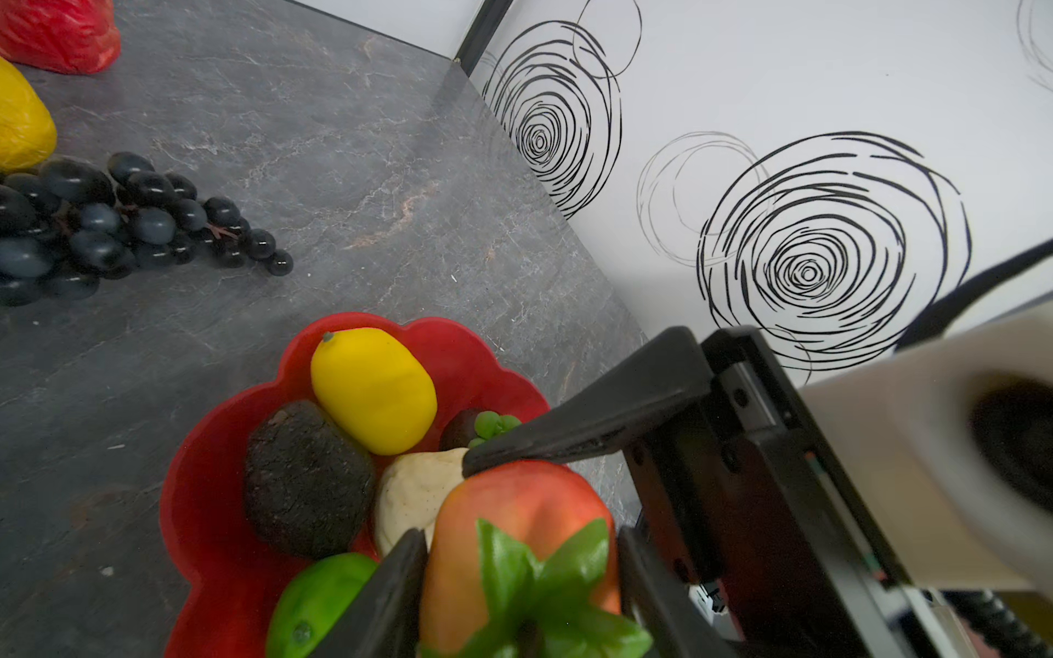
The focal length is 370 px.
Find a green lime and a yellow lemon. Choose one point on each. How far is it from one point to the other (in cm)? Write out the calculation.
Green lime: at (323, 590), depth ≈ 16.3 cm
Yellow lemon: at (374, 389), depth ≈ 20.8 cm
Gap in the image plane ≈ 7.7 cm
Depth gap = 20.8 - 16.3 = 4.5 cm
Straight-line distance = √(gap in the image plane² + depth gap²) = √(7.7² + 4.5²) = 8.9 cm
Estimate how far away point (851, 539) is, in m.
0.095
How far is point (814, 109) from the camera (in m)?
0.508
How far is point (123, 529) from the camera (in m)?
0.172
